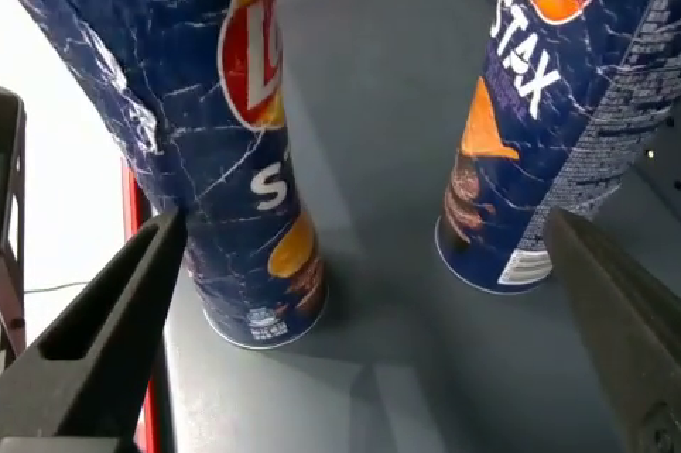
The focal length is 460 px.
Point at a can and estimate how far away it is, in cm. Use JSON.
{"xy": [601, 50], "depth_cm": 11.9}
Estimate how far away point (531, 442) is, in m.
0.20
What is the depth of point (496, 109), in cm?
17.0
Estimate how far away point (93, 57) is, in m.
0.09
